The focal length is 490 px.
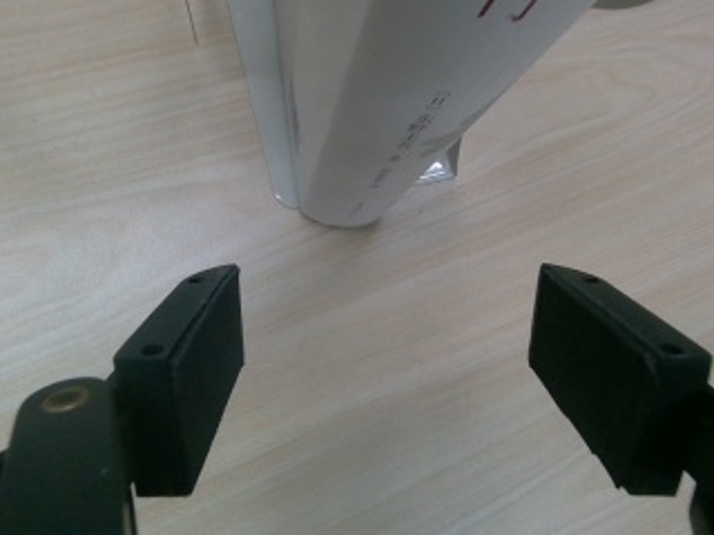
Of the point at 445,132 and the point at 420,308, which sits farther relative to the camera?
the point at 420,308

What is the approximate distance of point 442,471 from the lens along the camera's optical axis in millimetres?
208

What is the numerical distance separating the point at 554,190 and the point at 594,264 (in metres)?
0.04

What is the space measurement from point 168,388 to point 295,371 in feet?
0.44

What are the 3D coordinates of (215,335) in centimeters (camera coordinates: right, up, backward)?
(-2.6, -1.2, -8.6)

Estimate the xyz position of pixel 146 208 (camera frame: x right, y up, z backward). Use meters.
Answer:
(-0.088, 0.025, -0.199)

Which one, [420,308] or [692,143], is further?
[692,143]

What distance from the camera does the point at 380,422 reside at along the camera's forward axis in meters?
0.20

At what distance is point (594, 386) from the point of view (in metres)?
0.08

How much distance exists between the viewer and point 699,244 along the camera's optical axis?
10.13 inches

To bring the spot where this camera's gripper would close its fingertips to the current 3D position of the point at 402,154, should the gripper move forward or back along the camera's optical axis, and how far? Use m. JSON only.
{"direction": "forward", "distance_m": 0.027}

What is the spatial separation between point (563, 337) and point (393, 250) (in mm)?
130

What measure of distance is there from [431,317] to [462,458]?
0.06 m

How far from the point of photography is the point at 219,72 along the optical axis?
0.21 metres

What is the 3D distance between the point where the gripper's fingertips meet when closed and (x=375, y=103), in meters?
0.05

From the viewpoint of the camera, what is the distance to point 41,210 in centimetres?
18.9

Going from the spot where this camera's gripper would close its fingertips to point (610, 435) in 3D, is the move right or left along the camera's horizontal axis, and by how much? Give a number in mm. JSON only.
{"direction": "right", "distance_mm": 34}

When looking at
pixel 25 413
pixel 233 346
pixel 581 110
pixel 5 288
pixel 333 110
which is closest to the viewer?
pixel 25 413

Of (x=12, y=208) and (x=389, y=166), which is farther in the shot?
(x=12, y=208)

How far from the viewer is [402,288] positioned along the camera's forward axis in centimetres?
21.7

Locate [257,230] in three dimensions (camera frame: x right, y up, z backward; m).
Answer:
(-0.043, 0.016, -0.207)

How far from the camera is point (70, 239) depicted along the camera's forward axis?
19.0cm

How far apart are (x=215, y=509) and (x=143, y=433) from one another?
5.41 inches

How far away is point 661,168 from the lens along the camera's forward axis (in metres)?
0.26

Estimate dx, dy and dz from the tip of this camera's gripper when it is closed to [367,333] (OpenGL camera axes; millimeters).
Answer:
(-2, -21, -96)

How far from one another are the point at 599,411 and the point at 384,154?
0.289 ft

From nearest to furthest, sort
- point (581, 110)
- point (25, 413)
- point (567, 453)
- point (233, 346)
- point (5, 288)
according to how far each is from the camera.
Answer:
point (25, 413) < point (233, 346) < point (5, 288) < point (567, 453) < point (581, 110)
